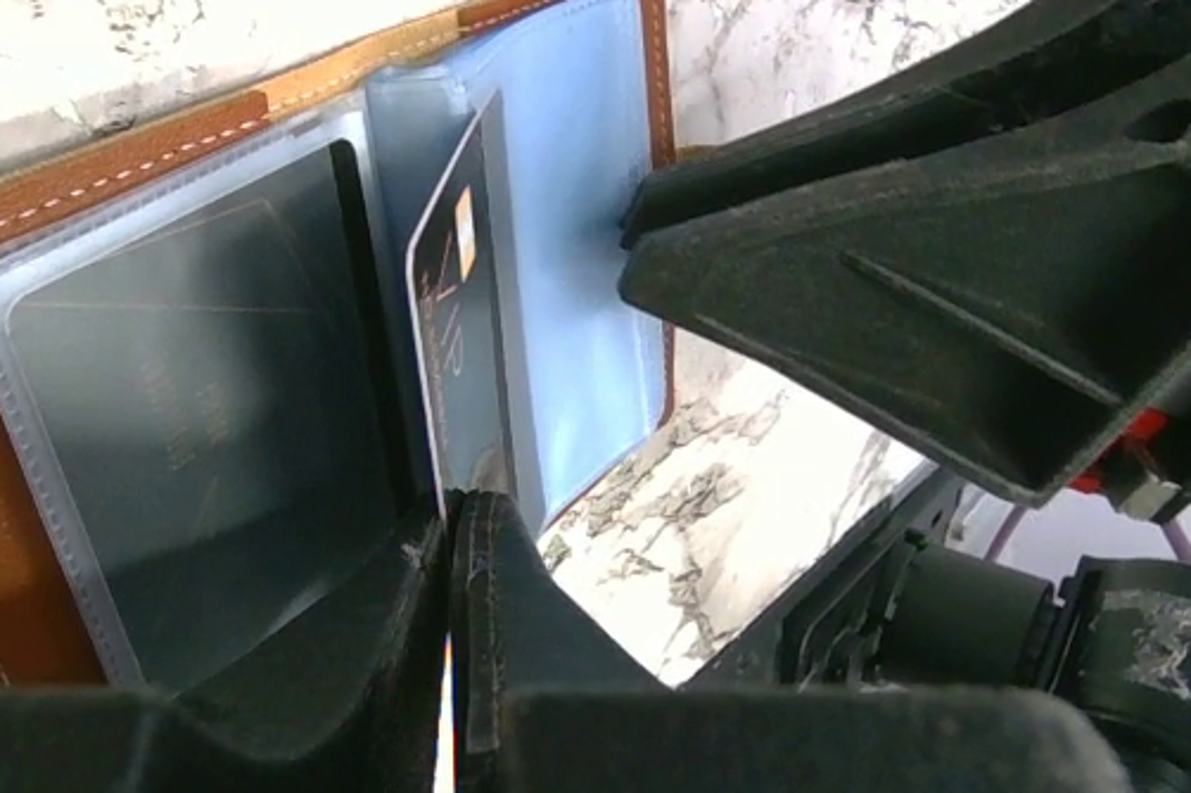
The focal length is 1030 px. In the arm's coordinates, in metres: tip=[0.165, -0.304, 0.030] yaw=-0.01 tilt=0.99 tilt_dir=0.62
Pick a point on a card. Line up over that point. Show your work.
Card: at (459, 335)
Going straight down, the gripper lands at: (340, 466)
Offset right in the image ≈ 0.010 m
Offset up in the image ≈ 0.023 m
Image right, in the arm's axes = (cos(yaw), sin(yaw)) = (cos(-0.01), sin(-0.01)) = (1.000, -0.010)
Image up, in the arm's axes = (-sin(yaw), cos(yaw)) = (0.010, 1.000)
Move = offset right × image right + offset up × image up = 0.010 × (1.000, -0.010) + 0.023 × (0.010, 1.000) = (0.010, 0.023) m
Target = tip + move = (0.165, -0.304) + (0.010, 0.023) = (0.175, -0.281) m
Length of the move = √(0.010² + 0.023²) = 0.025 m
Already lined up (within 0.02 m)? 0.025 ≥ 0.02, so no
